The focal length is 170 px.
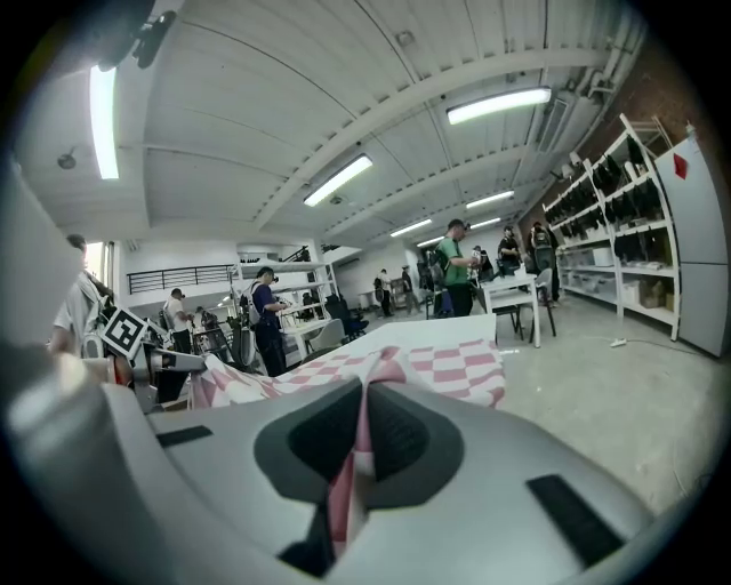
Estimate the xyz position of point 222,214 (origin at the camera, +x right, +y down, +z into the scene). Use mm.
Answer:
(-2577, -1412, 2306)

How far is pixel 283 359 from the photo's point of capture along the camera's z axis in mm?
2016

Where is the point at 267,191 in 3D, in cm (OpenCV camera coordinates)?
(-160.5, -164.0, 225.4)

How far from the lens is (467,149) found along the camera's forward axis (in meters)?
2.116

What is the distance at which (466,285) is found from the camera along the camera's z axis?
78.93 inches

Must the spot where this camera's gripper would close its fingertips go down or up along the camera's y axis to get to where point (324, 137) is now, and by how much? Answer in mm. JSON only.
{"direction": "up", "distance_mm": 1935}

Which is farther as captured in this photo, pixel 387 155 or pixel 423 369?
pixel 387 155

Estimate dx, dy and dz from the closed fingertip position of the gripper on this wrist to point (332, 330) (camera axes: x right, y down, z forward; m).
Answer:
(-0.409, 0.366, 1.828)

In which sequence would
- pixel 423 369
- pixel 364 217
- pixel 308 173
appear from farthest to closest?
pixel 364 217
pixel 308 173
pixel 423 369

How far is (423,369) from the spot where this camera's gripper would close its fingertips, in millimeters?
429

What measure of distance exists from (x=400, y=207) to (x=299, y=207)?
243.2cm

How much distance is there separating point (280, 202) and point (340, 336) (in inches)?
89.21

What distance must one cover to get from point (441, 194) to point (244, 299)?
14.932ft

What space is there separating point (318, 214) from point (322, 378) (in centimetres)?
371.7

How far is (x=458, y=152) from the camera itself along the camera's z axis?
2201 mm

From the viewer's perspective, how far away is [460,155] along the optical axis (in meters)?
2.295

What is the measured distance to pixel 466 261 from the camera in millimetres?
1873

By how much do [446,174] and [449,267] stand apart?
218.3cm

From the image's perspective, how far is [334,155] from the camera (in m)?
1.727

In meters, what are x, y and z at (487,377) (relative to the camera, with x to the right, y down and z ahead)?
(0.278, 0.196, 0.334)

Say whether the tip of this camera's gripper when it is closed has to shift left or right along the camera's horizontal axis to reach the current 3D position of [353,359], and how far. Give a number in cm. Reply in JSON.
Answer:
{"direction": "left", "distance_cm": 5.6}

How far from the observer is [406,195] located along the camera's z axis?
3279 millimetres

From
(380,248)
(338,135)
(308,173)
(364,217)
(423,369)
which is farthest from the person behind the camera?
(380,248)

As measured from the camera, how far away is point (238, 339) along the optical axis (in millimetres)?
2177

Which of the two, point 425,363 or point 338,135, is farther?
point 338,135

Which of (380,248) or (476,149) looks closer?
(476,149)

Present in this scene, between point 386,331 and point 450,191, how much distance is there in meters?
4.227
